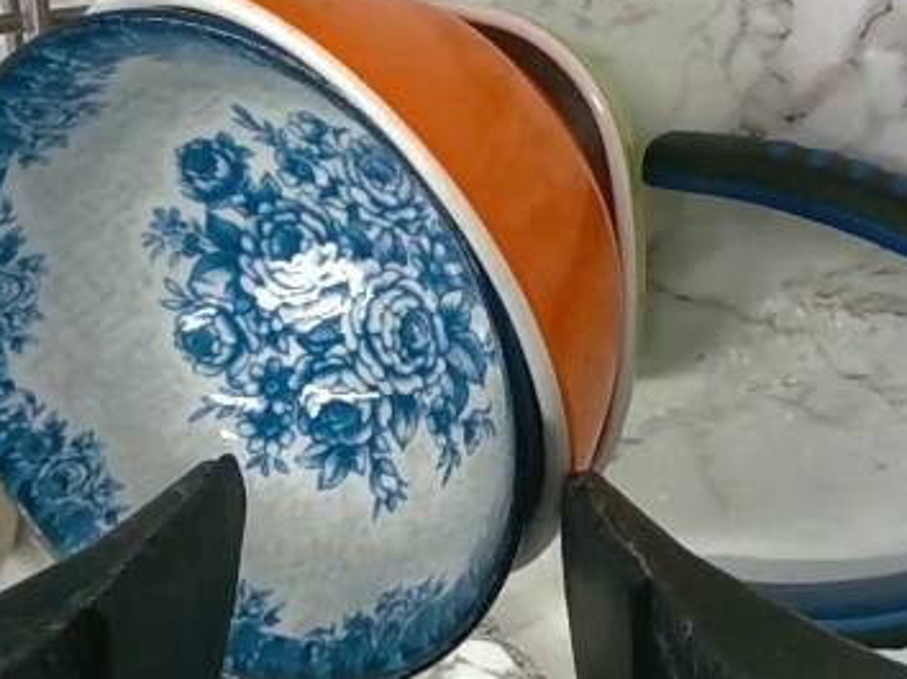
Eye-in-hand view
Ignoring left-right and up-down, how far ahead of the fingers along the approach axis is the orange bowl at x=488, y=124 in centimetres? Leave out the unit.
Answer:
3.4
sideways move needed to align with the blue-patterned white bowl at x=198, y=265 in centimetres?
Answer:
left 4.2
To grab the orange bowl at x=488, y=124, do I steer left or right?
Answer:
right
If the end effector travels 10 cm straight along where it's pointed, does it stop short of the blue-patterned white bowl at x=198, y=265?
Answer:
No.
